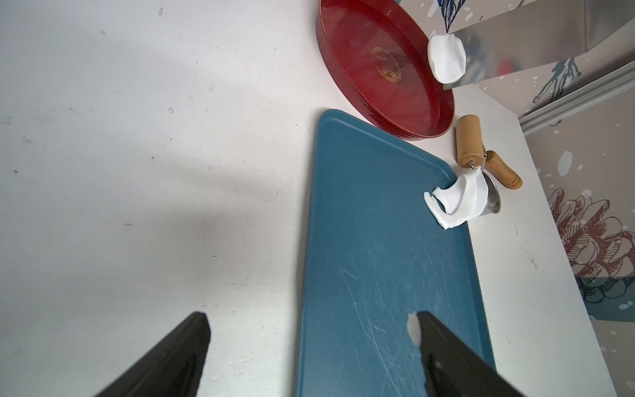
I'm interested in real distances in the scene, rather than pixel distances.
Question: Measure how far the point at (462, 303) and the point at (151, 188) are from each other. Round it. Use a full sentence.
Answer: Taking depth into account, the point at (462, 303) and the point at (151, 188) are 37cm apart.

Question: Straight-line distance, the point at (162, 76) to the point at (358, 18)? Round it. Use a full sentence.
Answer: The distance separating the point at (162, 76) and the point at (358, 18) is roughly 36cm.

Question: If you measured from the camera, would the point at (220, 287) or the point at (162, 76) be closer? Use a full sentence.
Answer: Comparing the point at (220, 287) and the point at (162, 76), the smaller distance from the camera belongs to the point at (220, 287).

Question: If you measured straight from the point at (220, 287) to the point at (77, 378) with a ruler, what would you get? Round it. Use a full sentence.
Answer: Taking depth into account, the point at (220, 287) and the point at (77, 378) are 8cm apart.

